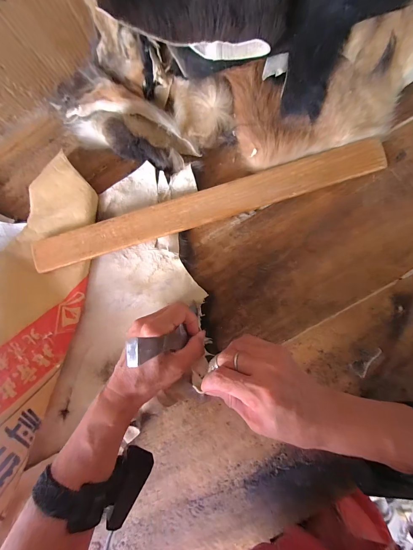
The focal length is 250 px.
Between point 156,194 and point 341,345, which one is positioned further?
point 156,194

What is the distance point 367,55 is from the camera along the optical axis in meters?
0.306

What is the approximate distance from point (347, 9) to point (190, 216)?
0.279m

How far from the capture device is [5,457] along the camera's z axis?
0.275 metres

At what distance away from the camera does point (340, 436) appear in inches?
8.63

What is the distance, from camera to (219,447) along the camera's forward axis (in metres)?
0.326

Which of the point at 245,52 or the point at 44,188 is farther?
the point at 44,188

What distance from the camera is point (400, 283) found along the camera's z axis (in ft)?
1.046

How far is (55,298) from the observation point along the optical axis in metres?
0.348

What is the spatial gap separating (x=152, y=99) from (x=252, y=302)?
13.31 inches

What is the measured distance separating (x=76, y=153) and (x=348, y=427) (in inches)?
20.13

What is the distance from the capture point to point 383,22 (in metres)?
0.294

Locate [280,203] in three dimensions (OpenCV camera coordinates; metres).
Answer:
(0.106, -0.102, 0.349)

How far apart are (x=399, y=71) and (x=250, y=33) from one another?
0.217 meters

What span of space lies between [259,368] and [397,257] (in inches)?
9.77

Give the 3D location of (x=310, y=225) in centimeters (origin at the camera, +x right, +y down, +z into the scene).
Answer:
(14.3, -6.8, 33.8)

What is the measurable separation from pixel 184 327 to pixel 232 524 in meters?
0.260

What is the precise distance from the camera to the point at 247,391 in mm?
214

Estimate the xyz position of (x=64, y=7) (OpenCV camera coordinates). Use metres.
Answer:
(-0.189, -0.356, 0.326)

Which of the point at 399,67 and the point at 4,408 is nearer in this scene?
the point at 4,408

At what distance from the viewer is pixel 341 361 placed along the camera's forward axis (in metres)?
0.315
